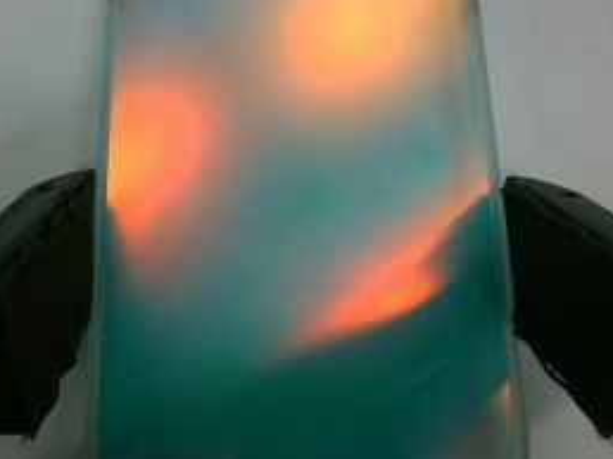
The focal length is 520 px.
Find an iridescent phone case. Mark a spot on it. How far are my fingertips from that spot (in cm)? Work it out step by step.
Where the fingertips would meet: pixel (293, 222), depth ~ 11.4 cm
Iridescent phone case: pixel (300, 348), depth ~ 8.1 cm
Ahead = object depth - fingertip depth = 8.1 - 11.4 = -3.3 cm
Right of the fingertips ~ -0.2 cm
Down from the fingertips ~ 1.8 cm
Distance = sqrt(ahead**2 + right**2 + down**2) = sqrt((-3.3)**2 + (-0.2)**2 + 1.8**2) = 3.8 cm
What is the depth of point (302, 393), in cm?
8.0
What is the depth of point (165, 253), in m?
0.085
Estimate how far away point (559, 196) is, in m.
0.078
